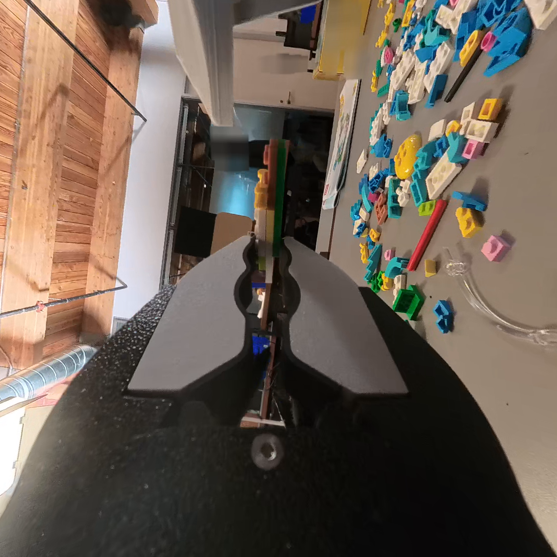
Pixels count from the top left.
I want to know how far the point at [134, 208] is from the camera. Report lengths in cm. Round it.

Close to 382 cm.

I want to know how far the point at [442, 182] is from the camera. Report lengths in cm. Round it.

Close to 15 cm.

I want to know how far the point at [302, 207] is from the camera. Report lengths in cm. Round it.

Close to 389 cm.

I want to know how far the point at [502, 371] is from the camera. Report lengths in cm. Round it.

Close to 11 cm.

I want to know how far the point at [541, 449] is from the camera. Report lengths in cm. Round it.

Close to 9 cm.

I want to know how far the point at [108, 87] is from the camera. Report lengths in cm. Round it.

Close to 354 cm.

